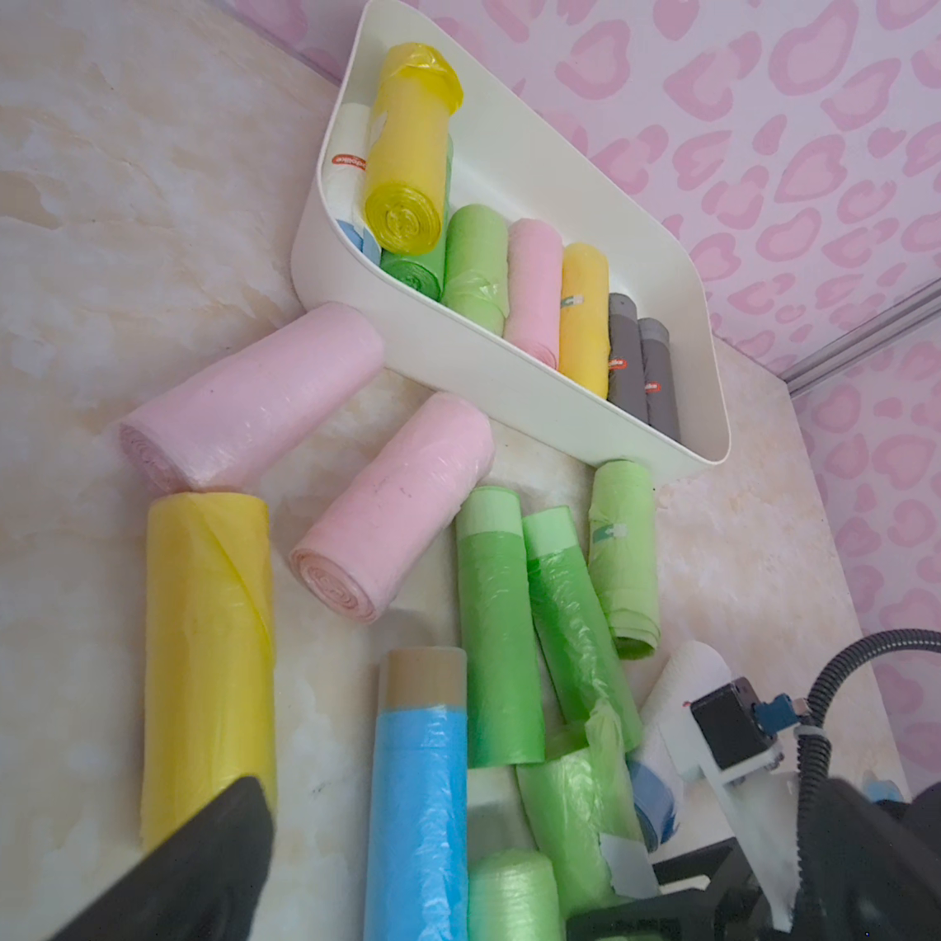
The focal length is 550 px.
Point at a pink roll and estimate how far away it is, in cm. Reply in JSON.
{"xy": [201, 438], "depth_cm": 23.3}
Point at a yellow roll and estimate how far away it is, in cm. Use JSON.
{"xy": [212, 620], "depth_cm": 21.2}
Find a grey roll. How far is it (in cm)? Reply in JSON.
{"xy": [657, 341], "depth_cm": 52.7}
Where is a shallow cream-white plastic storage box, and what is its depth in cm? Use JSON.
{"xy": [519, 170], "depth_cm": 49.2}
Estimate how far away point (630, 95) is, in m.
0.500
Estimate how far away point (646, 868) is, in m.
0.279
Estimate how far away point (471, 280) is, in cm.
37.5
